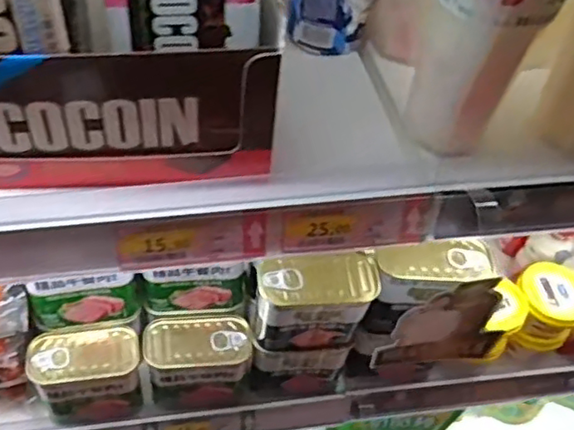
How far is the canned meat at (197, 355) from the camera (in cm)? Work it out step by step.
Edges: (142, 354), (253, 354)
True size ≈ 10.9 cm
Apparent size = 253 - 142 = 111 px
Focal length ≈ 620 px
Distance = focal length * true size / apparent size = 620 * 10.9 / 111 = 60.9 cm
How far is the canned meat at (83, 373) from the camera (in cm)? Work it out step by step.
Edges: (24, 371), (140, 371)
True size ≈ 11.0 cm
Apparent size = 140 - 24 = 116 px
Distance = focal length * true size / apparent size = 620 * 11.0 / 116 = 58.8 cm
